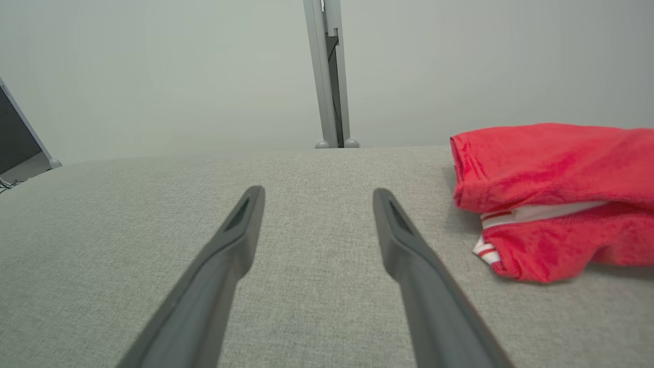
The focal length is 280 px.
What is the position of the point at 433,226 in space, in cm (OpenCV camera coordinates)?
(9.1, 3.6, 24.0)

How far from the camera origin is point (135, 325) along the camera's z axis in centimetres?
19.2

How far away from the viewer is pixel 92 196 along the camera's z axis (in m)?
0.376

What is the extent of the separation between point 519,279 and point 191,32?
752 mm

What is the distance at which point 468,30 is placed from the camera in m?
0.546

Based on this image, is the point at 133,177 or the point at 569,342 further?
the point at 133,177

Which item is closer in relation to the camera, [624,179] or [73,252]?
[624,179]

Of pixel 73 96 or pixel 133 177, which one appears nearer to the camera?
pixel 133 177

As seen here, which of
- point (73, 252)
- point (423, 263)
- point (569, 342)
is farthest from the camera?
point (73, 252)

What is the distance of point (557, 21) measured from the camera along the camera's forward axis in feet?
1.673

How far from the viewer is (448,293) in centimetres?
6.8

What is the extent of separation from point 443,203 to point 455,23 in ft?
1.511

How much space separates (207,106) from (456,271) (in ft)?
2.333

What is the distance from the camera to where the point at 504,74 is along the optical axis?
0.575 meters

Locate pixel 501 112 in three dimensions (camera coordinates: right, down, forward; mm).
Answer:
(388, -160, 616)

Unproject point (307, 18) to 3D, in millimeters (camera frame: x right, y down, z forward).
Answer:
(-42, -355, 585)

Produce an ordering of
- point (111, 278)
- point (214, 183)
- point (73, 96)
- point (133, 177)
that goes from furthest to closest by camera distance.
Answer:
point (73, 96), point (133, 177), point (214, 183), point (111, 278)

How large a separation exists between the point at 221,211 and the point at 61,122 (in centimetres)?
88.4

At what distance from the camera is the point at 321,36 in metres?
0.603

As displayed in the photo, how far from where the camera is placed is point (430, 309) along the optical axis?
6.6 centimetres

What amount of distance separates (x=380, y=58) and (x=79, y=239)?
1.962ft

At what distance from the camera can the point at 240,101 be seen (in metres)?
0.701

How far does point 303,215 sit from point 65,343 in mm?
203
